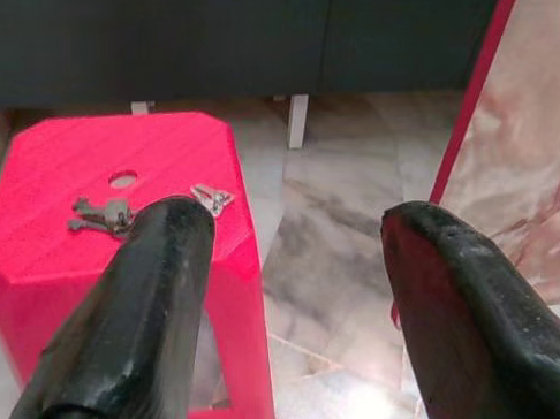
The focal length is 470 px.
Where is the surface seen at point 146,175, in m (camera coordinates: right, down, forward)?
(-0.153, -0.039, 0.532)

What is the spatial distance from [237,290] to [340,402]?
442 mm

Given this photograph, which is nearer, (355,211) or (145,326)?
(145,326)

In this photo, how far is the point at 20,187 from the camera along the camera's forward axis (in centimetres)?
50.2

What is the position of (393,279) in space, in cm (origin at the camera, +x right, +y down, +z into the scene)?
(2.4, 1.5, 9.7)

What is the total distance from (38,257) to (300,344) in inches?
22.19

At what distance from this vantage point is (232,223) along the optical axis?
0.481m

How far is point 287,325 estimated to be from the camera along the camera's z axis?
90.9 centimetres

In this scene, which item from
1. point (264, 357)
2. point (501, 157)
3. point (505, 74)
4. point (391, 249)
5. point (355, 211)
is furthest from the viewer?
point (355, 211)

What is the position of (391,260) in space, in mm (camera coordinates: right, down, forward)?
(24, 11, 98)

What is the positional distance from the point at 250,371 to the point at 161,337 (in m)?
0.539

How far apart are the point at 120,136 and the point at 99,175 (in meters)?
0.077

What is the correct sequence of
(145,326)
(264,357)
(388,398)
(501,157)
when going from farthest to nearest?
(388,398)
(264,357)
(501,157)
(145,326)

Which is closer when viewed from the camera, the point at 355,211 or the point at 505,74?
the point at 505,74

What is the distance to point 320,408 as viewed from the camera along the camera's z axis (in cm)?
78.7

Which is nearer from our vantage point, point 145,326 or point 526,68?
point 145,326

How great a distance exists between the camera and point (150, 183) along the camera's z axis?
522 millimetres

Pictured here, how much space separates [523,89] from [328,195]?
32.15 inches

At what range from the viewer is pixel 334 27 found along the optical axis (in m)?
0.965

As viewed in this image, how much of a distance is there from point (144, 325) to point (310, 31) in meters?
0.981

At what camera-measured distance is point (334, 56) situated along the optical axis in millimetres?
1011

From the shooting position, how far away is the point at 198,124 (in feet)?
2.008

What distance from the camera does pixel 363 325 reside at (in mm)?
920
